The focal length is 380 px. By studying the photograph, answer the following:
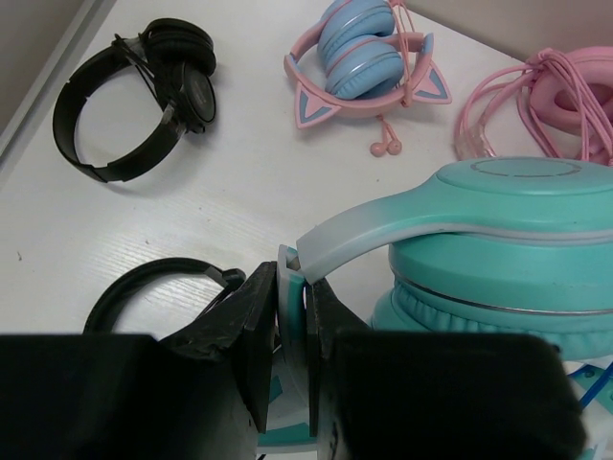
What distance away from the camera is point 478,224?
0.357ft

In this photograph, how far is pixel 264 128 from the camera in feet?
1.376

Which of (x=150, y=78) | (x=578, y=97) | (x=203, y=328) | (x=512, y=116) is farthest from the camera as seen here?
(x=512, y=116)

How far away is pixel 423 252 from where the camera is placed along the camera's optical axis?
0.395 ft

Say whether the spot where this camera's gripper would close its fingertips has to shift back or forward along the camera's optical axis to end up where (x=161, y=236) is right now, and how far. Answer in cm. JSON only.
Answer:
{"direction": "forward", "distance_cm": 23.1}

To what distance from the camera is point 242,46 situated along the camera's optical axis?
1.427 feet

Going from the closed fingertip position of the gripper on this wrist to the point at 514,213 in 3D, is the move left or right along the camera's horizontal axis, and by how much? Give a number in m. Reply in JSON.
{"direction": "right", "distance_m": 0.065}

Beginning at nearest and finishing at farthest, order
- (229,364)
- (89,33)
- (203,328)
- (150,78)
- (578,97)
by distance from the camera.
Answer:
1. (229,364)
2. (203,328)
3. (150,78)
4. (578,97)
5. (89,33)

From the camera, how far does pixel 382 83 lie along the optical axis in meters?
0.393

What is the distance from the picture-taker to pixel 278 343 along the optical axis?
0.130 metres

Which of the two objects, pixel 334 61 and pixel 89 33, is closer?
pixel 334 61

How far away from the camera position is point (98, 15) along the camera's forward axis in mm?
434

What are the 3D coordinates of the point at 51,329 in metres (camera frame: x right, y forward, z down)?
(-0.240, 0.349, 0.090)

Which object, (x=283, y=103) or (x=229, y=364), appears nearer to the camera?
(x=229, y=364)

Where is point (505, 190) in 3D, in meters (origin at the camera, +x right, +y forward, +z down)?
(0.060, 0.113, -0.013)

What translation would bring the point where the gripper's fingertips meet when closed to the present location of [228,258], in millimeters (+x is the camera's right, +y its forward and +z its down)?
(-74, 237, 9)

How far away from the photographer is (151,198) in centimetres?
38.6

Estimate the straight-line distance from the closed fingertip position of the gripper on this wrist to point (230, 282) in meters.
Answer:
0.164

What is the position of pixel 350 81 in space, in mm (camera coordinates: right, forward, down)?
(44, 375, -151)

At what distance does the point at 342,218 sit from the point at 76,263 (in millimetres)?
337

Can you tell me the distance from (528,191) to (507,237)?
0.63 inches

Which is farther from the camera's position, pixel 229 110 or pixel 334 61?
pixel 229 110

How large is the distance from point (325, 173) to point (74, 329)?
0.967 feet

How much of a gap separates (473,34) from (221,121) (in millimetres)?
344

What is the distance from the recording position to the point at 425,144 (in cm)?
44.6

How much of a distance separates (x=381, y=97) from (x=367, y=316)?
23.2 centimetres
